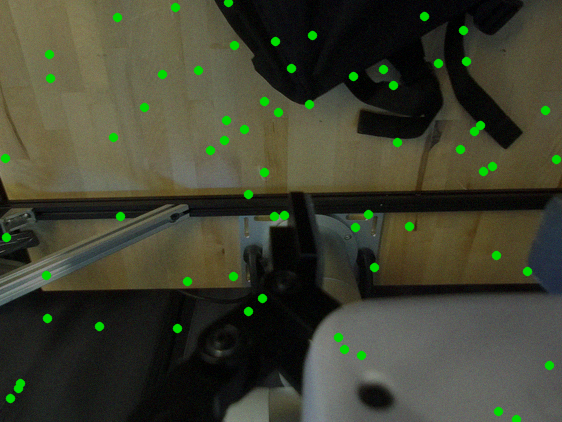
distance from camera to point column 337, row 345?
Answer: The depth of point column 337, row 345 is 8 centimeters.
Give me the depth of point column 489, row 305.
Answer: The depth at point column 489, row 305 is 9 centimeters.
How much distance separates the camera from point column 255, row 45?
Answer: The range from the camera to point column 255, row 45 is 39 centimeters.
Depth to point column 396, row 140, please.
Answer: From the viewpoint of this photo, point column 396, row 140 is 49 centimeters away.
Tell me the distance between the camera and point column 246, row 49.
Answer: Point column 246, row 49 is at a depth of 43 centimeters.
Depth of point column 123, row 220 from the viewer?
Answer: The distance between the camera and point column 123, row 220 comes out to 53 centimeters.
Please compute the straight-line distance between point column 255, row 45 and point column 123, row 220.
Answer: Measured in 3D, the distance from point column 255, row 45 to point column 123, row 220 is 28 centimeters.
